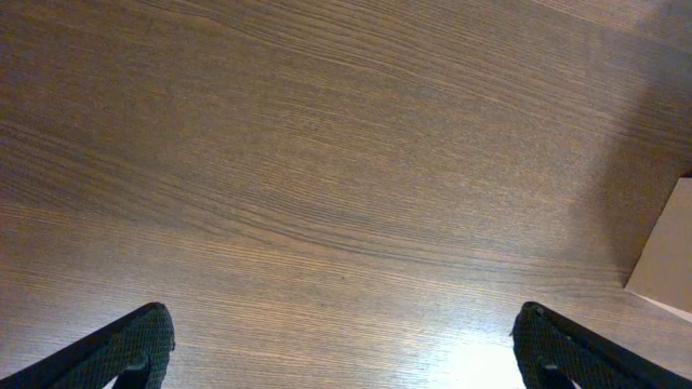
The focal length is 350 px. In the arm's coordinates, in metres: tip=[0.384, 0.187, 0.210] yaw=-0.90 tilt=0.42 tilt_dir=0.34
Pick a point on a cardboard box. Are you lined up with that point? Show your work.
Cardboard box: pixel (660, 282)
Spot straight below the gripper: (310, 219)
Gap right in the picture ≈ 0.355 m
Gap up in the picture ≈ -0.067 m
Picture right, in the arm's axes = (cos(yaw), sin(yaw)) = (cos(-0.90), sin(-0.90)) = (0.622, -0.783)
Picture up, in the arm's axes = (-sin(yaw), cos(yaw)) = (0.783, 0.622)
Move = gap right × picture right + gap up × picture up = 0.355 × (0.622, -0.783) + (-0.067) × (0.783, 0.622) = (0.168, -0.320) m
New position = tip + move = (0.384, 0.187) + (0.168, -0.320) = (0.552, -0.133) m
Distance to move = √(0.168² + (-0.320)²) = 0.361 m
Lined up (within 0.02 m)? 0.361 ≥ 0.02, so no
